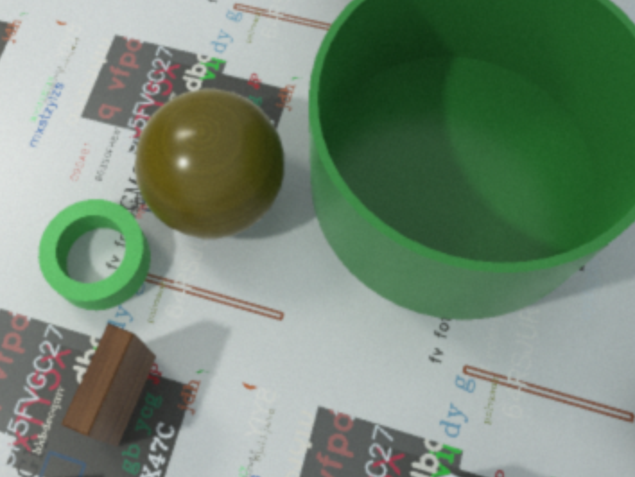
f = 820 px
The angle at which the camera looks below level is 72 degrees.
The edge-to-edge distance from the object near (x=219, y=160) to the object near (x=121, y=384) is 49 mm.
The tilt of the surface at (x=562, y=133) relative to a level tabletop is 0 degrees.
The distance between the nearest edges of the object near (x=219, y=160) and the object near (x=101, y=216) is 10 mm.
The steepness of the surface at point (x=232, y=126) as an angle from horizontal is 24 degrees.
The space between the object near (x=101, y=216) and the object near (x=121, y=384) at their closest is 21 mm.
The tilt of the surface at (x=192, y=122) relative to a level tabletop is 11 degrees.
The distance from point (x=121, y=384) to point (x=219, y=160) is 97 mm.
